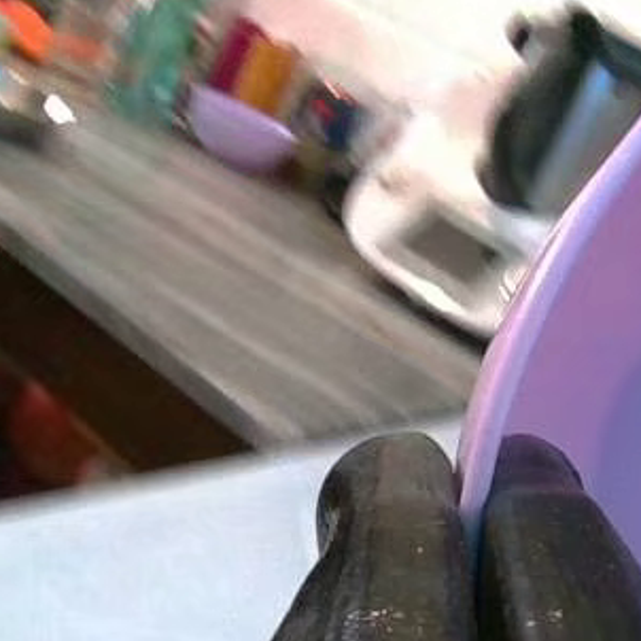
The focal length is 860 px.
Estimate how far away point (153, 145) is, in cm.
93.6
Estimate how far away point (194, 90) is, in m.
1.027
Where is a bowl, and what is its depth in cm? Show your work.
Pixel: (243, 136)
Edge pixels: (189, 109), (283, 158)
Apparent size = sqrt((283 - 189)**2 + (158 - 109)**2) = 106 px
Actual size ~ 12.5 cm
Distance from the camera = focal length * actual size / apparent size = 860 * 12.5 / 106 = 101.4 cm
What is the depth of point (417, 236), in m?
0.826
